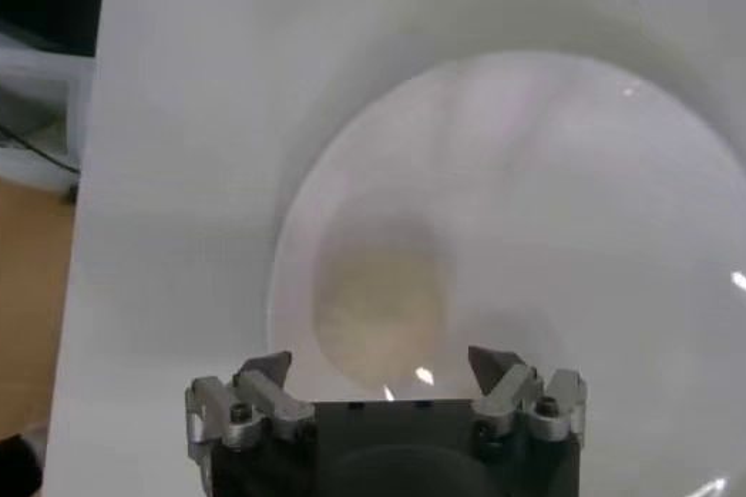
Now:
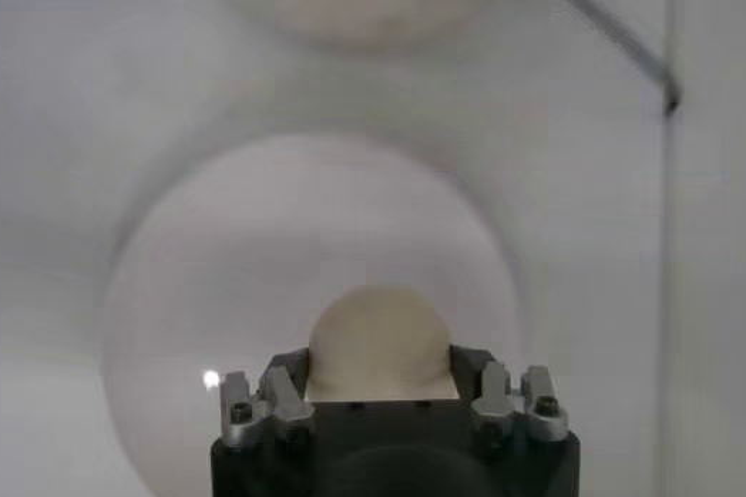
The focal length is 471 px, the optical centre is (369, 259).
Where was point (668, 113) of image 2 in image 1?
out of view
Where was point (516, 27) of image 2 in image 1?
out of view
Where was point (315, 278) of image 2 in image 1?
[509, 239]
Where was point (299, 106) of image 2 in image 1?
[492, 25]
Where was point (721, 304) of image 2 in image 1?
out of view
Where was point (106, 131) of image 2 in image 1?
[265, 56]
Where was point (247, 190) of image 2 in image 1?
[435, 127]
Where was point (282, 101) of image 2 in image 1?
[472, 20]
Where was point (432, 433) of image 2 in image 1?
on the gripper
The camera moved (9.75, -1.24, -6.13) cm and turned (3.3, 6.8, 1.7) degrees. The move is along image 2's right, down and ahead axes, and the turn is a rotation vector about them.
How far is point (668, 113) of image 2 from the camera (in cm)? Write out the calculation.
Same point in image 1: out of view, so can't triangulate
Depth by eye ≈ 44.2 cm
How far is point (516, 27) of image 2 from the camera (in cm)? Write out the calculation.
Same point in image 1: out of view, so can't triangulate
Depth by eye ≈ 42.4 cm
